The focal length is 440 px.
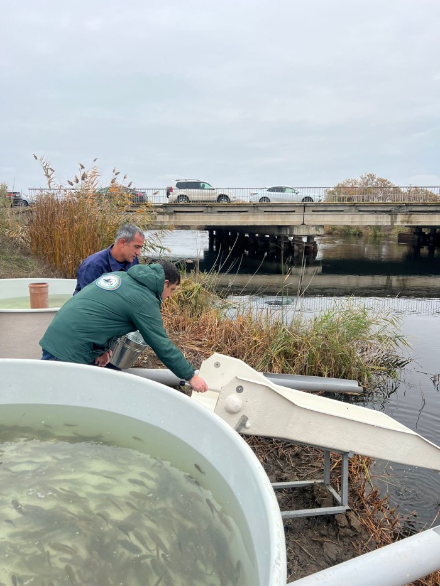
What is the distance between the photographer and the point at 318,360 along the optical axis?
5.56m

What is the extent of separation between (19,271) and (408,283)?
1370cm

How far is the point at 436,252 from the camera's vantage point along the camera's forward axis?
27922mm

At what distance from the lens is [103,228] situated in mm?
7805

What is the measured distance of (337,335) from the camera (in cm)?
596

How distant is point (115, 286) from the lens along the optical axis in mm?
2803

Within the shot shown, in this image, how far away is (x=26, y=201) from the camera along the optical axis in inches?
506

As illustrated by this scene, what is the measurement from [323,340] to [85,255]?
4.25 m

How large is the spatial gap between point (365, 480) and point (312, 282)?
1414 centimetres

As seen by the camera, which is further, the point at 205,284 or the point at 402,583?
the point at 205,284

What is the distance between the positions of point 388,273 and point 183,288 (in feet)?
47.4

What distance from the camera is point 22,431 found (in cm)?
206

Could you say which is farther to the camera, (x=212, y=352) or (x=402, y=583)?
(x=212, y=352)

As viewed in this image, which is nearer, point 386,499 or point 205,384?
point 205,384

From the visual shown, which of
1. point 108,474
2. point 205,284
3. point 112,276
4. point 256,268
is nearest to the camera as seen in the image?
point 108,474

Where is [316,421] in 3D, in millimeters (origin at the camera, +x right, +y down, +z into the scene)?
(506, 673, 2316)

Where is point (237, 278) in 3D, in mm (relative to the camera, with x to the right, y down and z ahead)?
(756, -610, 18641)

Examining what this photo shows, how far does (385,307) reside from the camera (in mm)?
12008

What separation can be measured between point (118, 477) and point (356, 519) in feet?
6.40

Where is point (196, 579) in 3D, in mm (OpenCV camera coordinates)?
(-67, 819, 1262)

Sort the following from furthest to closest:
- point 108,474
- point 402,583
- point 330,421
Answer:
point 330,421, point 108,474, point 402,583

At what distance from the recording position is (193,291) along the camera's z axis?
6996 millimetres

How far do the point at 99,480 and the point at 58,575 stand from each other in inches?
18.5
